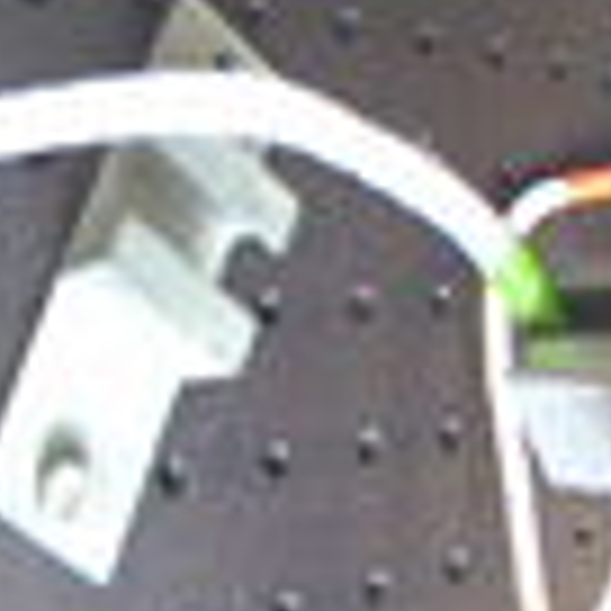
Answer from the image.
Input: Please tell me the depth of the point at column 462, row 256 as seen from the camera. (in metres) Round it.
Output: Close to 0.23 m.
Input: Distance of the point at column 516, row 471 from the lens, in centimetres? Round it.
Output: About 23 cm from the camera.
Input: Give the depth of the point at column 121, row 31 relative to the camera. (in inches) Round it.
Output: 7 in or so.
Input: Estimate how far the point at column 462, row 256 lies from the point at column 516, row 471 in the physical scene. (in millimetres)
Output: Straight line: 43 mm.
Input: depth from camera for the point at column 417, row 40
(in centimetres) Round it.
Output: 23 cm from the camera.
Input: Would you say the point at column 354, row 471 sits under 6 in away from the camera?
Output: No.
